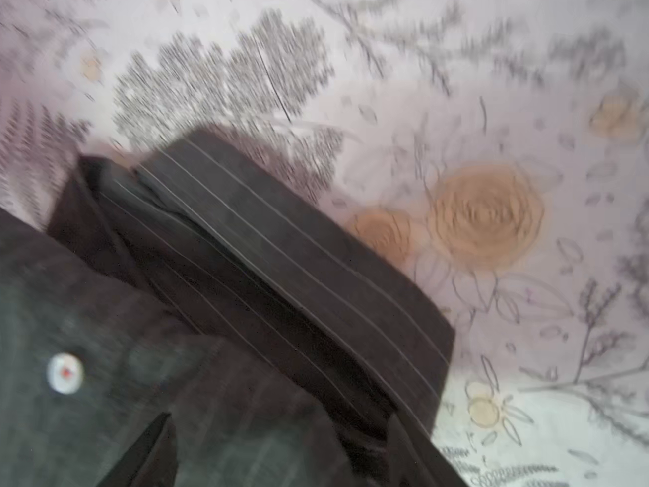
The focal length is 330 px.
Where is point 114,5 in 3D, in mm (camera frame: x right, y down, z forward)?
(-118, -125, 173)

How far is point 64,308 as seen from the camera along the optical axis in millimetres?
112

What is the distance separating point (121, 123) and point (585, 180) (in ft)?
0.700

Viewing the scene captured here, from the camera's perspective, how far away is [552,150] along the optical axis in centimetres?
13.6

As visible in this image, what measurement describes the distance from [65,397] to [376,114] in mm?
160

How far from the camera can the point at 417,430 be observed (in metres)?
0.088

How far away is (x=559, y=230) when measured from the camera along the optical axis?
0.446 feet

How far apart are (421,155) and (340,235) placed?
0.045 metres

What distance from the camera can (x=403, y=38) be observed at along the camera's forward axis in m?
0.146

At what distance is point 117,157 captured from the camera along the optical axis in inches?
6.78

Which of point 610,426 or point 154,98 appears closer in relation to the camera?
point 610,426

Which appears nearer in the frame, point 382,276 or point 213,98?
point 382,276

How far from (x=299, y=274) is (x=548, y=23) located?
0.129m

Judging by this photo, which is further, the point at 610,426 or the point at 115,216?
the point at 115,216

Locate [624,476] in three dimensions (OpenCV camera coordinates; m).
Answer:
(0.104, 0.077, 0.132)

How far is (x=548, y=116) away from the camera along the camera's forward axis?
0.448 ft

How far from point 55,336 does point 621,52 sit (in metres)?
0.224

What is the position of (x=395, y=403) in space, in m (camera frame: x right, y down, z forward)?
(0.025, 0.056, 0.130)

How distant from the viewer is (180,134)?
0.541 feet

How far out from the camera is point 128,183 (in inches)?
6.14

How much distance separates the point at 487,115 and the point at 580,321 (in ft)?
0.259
